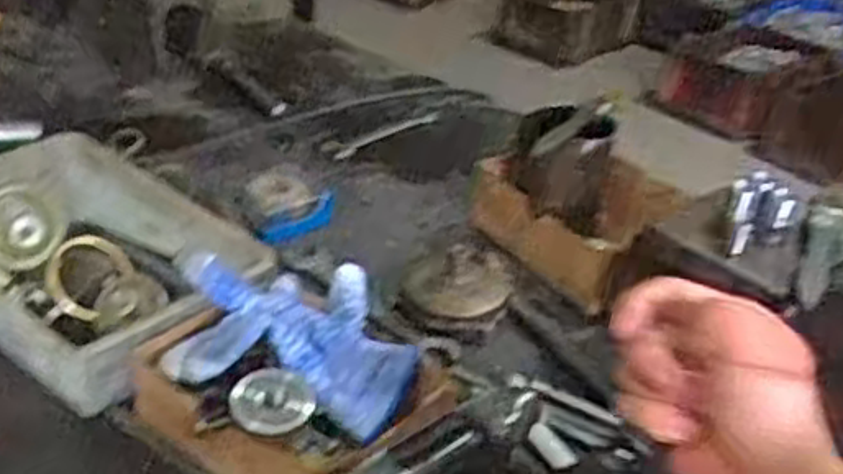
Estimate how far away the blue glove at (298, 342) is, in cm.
65.3
